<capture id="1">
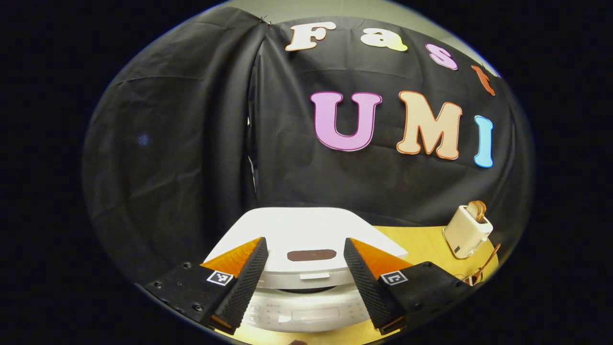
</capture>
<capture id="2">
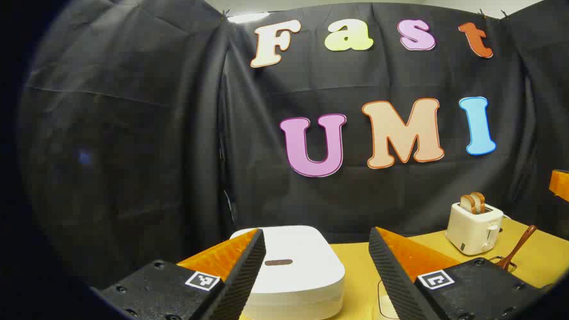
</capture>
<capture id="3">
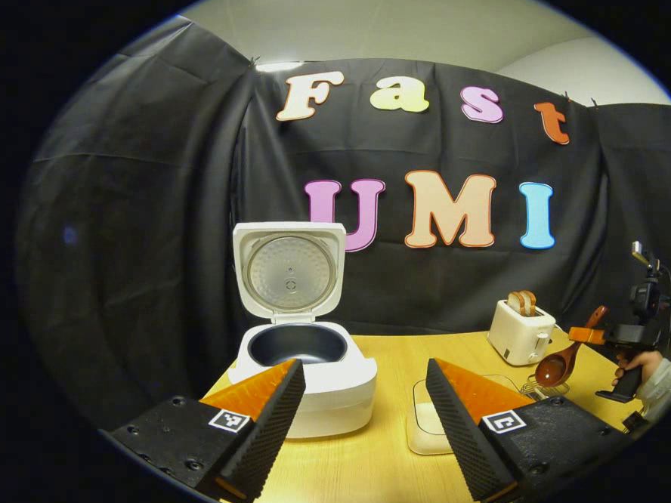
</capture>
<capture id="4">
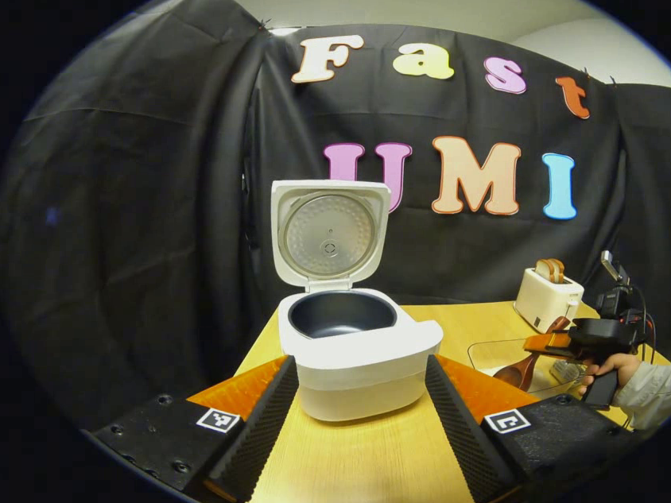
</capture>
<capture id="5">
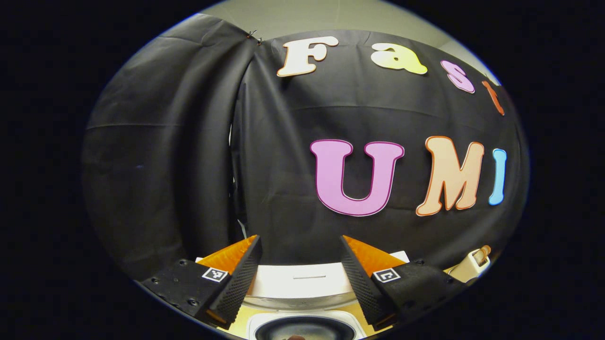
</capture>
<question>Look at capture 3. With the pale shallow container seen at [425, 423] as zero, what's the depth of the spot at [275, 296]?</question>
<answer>8.5 inches</answer>
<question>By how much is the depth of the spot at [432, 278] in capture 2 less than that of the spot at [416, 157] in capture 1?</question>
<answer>17.4 inches</answer>
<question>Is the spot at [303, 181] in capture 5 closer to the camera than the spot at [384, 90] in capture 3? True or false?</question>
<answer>True</answer>
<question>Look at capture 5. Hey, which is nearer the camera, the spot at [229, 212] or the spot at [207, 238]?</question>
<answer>The spot at [207, 238]</answer>
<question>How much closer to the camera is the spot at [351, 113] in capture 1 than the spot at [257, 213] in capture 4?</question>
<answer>11.5 inches</answer>
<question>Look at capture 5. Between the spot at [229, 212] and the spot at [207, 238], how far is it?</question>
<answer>5.4 inches</answer>
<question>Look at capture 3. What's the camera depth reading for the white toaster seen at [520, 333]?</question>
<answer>16.5 inches</answer>
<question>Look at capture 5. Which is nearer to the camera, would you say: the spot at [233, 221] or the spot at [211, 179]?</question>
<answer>The spot at [211, 179]</answer>
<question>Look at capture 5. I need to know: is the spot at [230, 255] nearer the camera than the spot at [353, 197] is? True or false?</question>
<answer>True</answer>
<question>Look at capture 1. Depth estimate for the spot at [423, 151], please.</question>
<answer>18.7 inches</answer>
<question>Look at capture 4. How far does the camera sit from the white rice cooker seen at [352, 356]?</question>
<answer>10.9 inches</answer>
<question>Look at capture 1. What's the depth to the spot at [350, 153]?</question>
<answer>23.5 inches</answer>
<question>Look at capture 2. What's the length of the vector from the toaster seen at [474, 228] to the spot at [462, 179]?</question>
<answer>14.0 inches</answer>
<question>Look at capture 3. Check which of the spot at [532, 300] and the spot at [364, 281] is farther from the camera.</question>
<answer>The spot at [364, 281]</answer>
